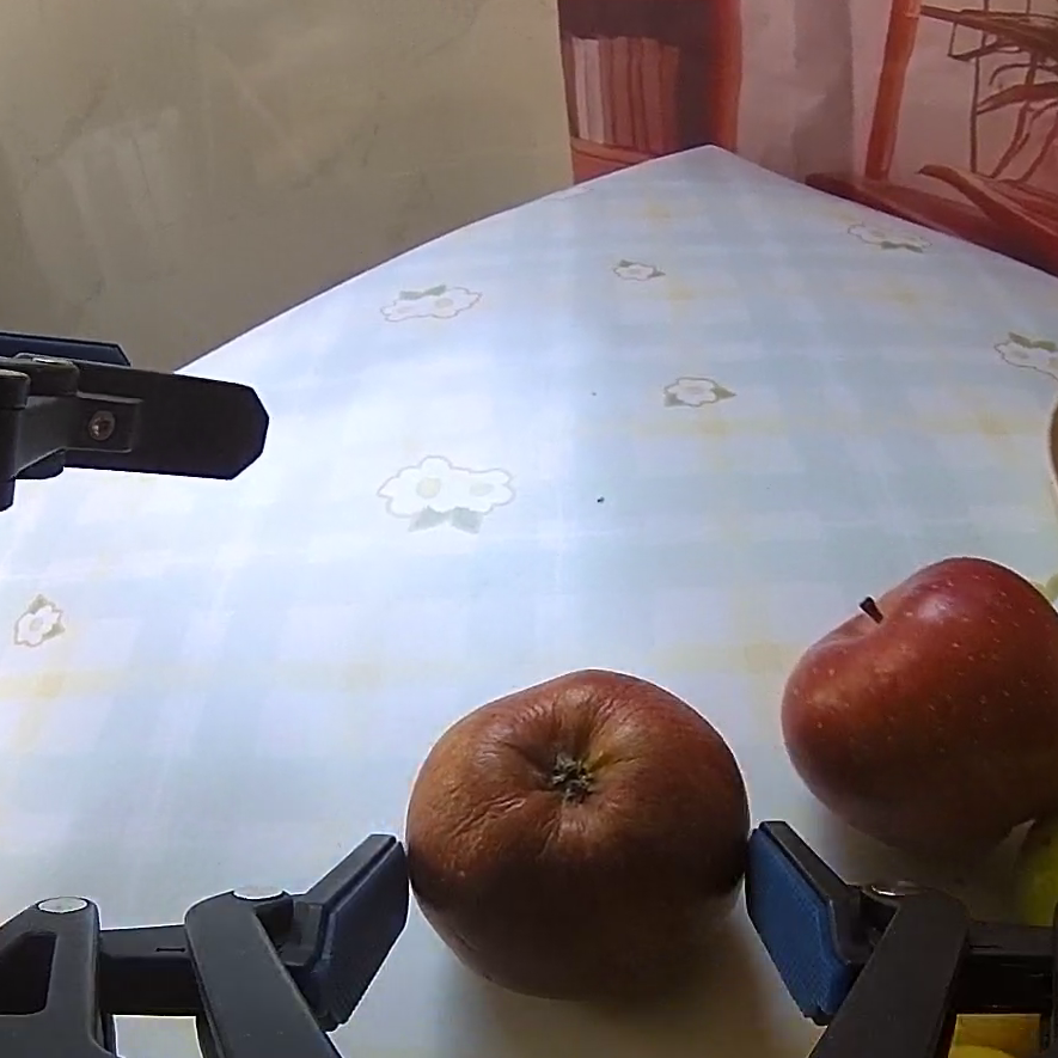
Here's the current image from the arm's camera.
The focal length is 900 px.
If you had to point to where the red apple at (941, 701) is, would you point left or right of centre?
1. right
2. left
1.
From the camera's viewpoint, on which side of the red apple at (941, 701) is the wrinkled brown apple at (578, 820) not located: left or right?
1. left
2. right
2.
